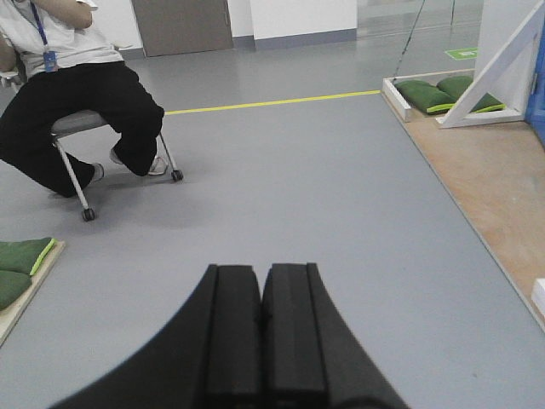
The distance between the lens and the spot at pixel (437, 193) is 170.3 centimeters.
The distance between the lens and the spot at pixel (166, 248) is 160.9 centimeters.
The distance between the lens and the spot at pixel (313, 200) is 177.3 centimeters.
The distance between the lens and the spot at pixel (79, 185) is 194.7 centimeters.
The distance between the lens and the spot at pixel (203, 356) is 9.5 centimeters.
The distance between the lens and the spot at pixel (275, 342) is 10.2 centimeters.
